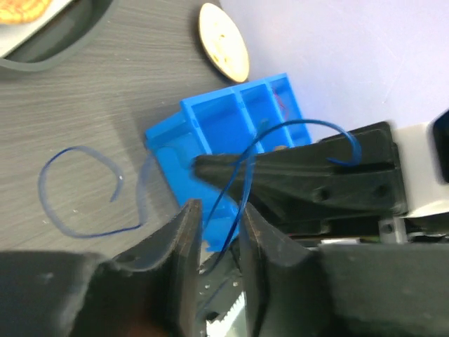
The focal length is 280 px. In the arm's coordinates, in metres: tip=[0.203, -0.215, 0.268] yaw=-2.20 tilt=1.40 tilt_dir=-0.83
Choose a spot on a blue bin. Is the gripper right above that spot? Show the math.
Blue bin: pixel (217, 122)
Going straight down, the gripper lands at: (40, 250)
Error right in the image: about 0.221 m
Error up in the image: about 0.254 m
Image right, in the arm's axes = (cos(yaw), sin(yaw)) = (cos(-2.20), sin(-2.20)) = (-0.589, -0.808)
Image up, in the arm's axes = (-sin(yaw), cos(yaw)) = (0.808, -0.589)
Move = error right * image right + error up * image up = 0.221 * (-0.589, -0.808) + 0.254 * (0.808, -0.589) = (0.075, -0.328) m
Goal = tip + move = (0.203, -0.215) + (0.075, -0.328) = (0.278, -0.543) m
Length of the move = sqrt(0.075^2 + (-0.328)^2) = 0.336 m
Lined up (within 0.02 m)? 0.336 >= 0.02, so no
